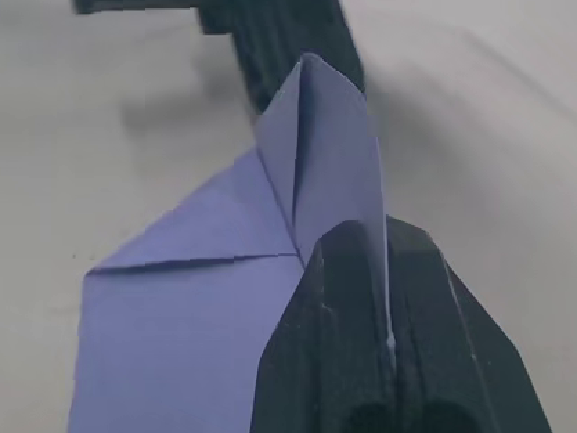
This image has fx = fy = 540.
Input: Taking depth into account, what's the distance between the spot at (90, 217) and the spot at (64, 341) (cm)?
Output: My estimate is 4.1 centimeters.
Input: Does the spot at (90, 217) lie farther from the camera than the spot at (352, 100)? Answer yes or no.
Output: yes
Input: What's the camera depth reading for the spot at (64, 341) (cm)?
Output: The spot at (64, 341) sits about 14.0 centimeters away.
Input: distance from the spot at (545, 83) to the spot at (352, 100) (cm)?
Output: It's about 18.7 centimeters.
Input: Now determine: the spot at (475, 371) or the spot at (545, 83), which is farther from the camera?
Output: the spot at (545, 83)
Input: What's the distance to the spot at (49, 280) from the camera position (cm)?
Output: It's 15.2 centimeters away.
